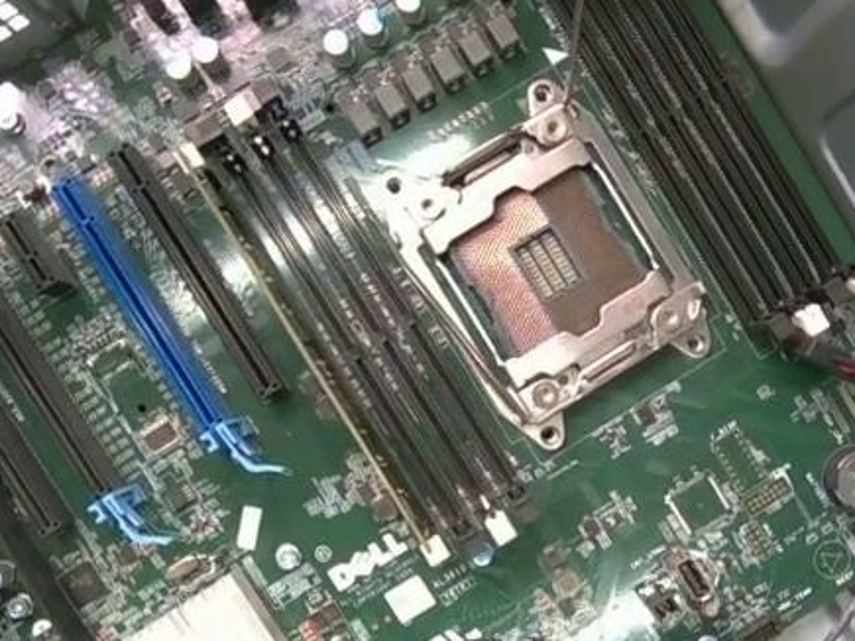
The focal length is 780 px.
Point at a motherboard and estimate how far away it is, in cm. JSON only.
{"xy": [348, 315], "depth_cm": 24.9}
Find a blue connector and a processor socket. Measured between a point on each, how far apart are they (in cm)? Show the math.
Blue connector: pixel (113, 508), depth ≈ 23.6 cm
Processor socket: pixel (549, 268), depth ≈ 25.0 cm
Gap across the image ≈ 15.5 cm
Depth gap = 25.0 - 23.6 = 1.4 cm
Distance = sqrt(gap across the image^2 + depth gap^2) = sqrt(15.5^2 + 1.4^2) = 15.6 cm
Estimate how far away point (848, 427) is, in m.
0.26
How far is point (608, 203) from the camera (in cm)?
24.9
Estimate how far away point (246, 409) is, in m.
0.25
